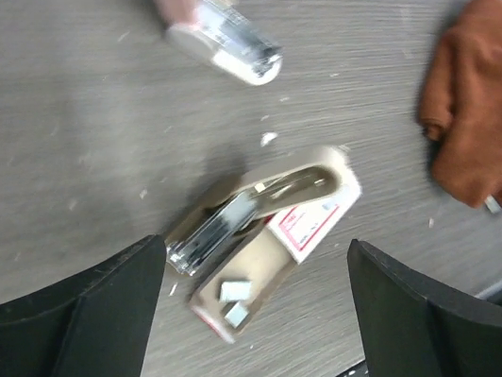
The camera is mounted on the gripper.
Input: The stapler at (207, 26) — how far ahead of the fingertips along the approach axis?
Output: 10.3 centimetres.
Input: Looking at the image, is the stapler at (207, 26) situated on the gripper's left or right?
Output: Left.
